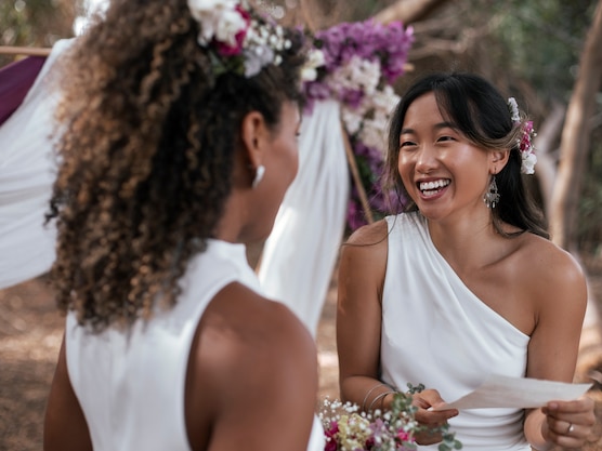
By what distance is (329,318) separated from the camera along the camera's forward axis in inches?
305

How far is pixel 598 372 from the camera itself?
513 centimetres

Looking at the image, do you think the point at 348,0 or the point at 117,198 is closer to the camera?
the point at 117,198

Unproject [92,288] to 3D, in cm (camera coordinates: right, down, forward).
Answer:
(-35, 11, 125)

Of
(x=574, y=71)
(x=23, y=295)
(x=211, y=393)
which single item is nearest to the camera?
(x=211, y=393)

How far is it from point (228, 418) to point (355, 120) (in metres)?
3.41

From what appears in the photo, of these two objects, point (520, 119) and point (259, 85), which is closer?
point (259, 85)

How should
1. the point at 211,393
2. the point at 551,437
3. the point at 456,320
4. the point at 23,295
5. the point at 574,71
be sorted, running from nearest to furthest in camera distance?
the point at 211,393, the point at 551,437, the point at 456,320, the point at 23,295, the point at 574,71

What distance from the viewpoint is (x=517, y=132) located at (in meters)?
2.30

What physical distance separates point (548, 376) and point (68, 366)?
55.1 inches

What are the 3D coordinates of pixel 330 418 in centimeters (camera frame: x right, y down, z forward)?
(7, 47, 183)

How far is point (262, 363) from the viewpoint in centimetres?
114

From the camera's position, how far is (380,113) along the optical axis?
443cm

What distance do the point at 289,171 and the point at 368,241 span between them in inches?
42.5

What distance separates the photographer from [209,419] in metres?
1.18

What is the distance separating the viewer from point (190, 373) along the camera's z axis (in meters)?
1.18

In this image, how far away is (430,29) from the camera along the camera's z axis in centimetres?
808

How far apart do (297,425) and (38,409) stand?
4461 millimetres

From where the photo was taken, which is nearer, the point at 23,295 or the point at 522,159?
the point at 522,159

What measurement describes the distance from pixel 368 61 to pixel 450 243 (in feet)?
7.40

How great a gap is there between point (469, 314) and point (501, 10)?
7.03m

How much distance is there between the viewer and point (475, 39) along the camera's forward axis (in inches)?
318

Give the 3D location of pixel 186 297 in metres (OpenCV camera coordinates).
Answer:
(-0.19, 0.12, 1.20)
